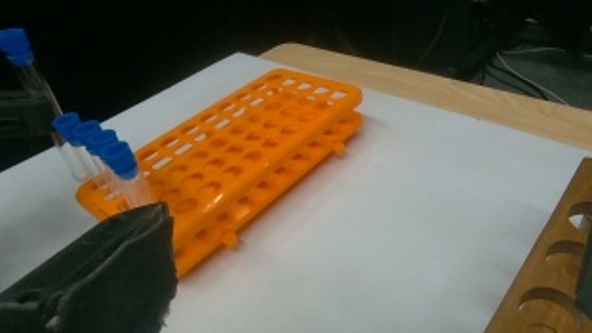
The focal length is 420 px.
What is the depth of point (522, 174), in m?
0.343
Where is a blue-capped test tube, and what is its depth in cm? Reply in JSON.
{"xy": [12, 39], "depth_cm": 25.7}
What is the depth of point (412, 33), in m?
1.527
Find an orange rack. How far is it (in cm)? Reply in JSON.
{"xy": [219, 166], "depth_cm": 34.0}
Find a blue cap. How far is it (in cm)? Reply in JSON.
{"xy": [118, 158], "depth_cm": 24.0}
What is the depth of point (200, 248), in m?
0.306
